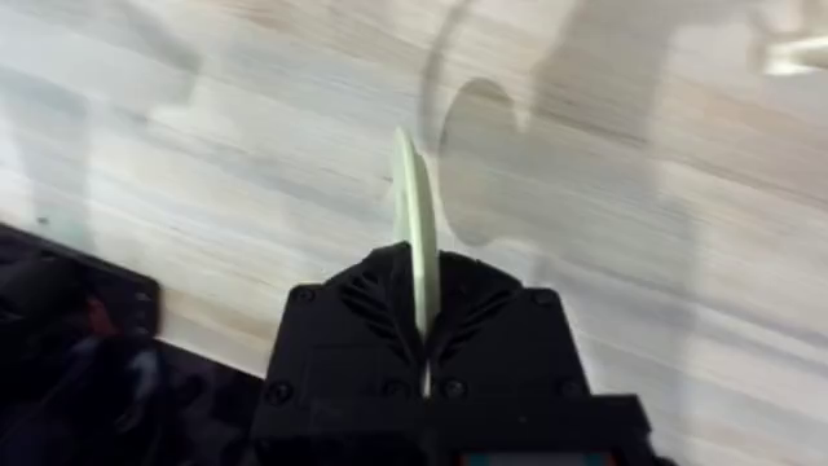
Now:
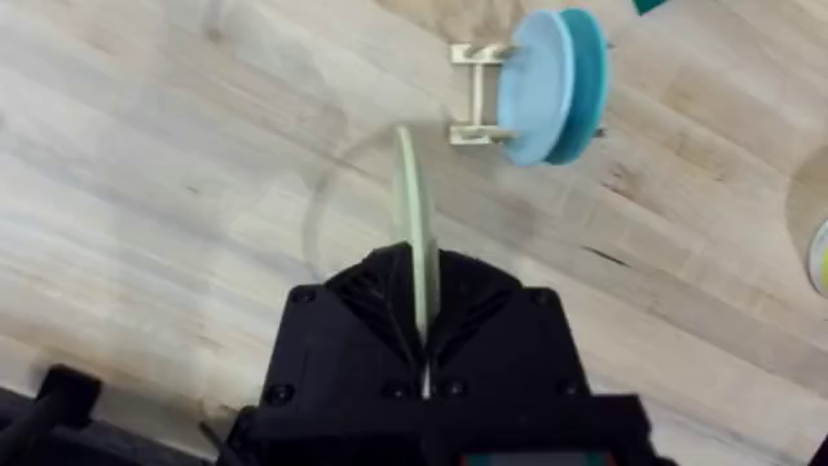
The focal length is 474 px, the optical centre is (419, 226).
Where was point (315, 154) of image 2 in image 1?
[540, 117]
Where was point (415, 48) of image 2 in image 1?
out of view
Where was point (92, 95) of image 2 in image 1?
[268, 82]
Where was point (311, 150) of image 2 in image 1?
[534, 112]
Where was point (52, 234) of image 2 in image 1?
[260, 238]
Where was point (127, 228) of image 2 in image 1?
[329, 227]
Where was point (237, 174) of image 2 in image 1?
[441, 155]
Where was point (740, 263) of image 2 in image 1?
out of view
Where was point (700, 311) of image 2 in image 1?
out of view
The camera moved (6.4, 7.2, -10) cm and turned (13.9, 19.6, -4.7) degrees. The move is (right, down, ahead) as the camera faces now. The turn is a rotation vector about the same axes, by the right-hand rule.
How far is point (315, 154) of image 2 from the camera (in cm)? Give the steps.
Match in image 1: (540, 117)
Lens distortion: small
Corrected for the turn = (540, 117) rotated by (-13.9, -19.6, 4.7) degrees = (377, 239)
Parallax in y = 239 - 154 = 85 px
Pixels from centre = 239 - 226 = 13 px
Depth = (focal length * move down - pixels from centre * move ahead) / parallax = (474 * 7.2 - 13 * (-10)) / 85 = (3412.8 - (-130)) / 85 = 3542.8 / 85 = 41.7 cm
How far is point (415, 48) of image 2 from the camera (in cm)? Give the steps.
Match in image 1: out of view, so can't triangulate
Estimated depth: about 40.8 cm
